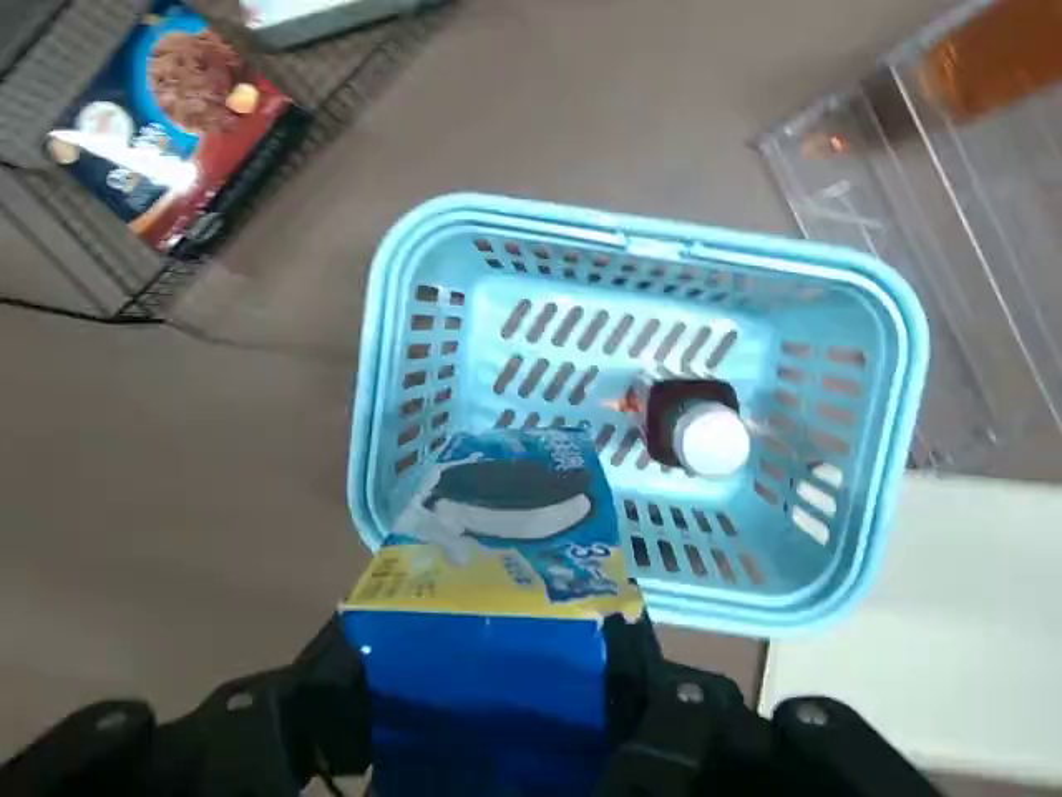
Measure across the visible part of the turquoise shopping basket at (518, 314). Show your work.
True size ~ 31.9 cm
Opposite edges: (359, 373), (904, 459)
Size in the image = sqrt((904 - 359)**2 + (459 - 373)**2) = 552 px
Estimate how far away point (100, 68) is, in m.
0.475
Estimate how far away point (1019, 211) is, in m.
0.514
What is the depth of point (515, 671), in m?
0.115
